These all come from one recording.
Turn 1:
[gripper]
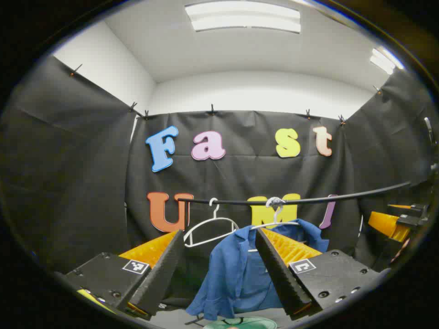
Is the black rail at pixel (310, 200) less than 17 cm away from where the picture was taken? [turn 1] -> no
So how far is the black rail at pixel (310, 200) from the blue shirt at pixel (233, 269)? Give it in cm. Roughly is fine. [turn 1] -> 29 cm
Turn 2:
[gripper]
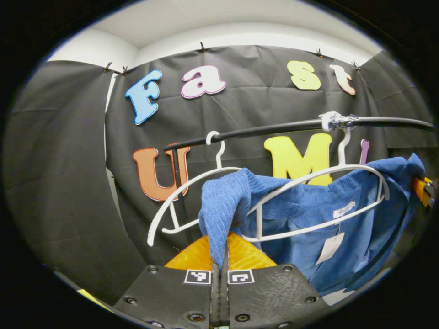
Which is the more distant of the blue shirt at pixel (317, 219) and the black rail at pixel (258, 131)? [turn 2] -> the black rail
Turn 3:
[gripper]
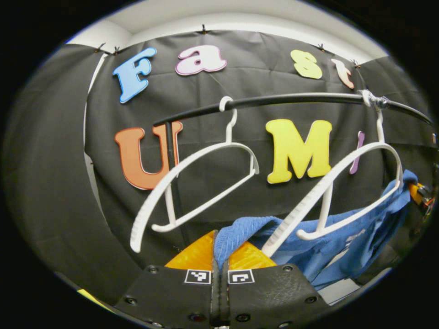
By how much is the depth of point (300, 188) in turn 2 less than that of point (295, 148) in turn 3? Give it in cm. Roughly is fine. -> 36 cm
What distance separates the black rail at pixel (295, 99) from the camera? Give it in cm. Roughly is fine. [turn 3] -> 16 cm
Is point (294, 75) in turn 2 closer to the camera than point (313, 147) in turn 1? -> yes
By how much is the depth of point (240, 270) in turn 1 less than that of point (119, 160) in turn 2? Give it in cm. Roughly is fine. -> 35 cm
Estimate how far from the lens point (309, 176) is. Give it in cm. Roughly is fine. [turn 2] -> 16 cm
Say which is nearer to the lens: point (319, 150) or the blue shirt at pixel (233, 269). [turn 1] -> the blue shirt at pixel (233, 269)
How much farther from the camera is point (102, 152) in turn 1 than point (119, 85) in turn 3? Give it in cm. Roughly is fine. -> 20 cm
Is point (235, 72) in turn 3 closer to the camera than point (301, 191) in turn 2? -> no
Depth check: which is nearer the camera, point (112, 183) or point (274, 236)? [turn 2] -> point (274, 236)
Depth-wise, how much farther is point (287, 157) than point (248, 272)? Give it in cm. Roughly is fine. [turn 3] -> 48 cm
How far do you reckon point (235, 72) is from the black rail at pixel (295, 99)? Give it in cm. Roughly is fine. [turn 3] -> 47 cm
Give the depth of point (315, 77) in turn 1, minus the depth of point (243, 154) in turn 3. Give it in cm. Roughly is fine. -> 123 cm
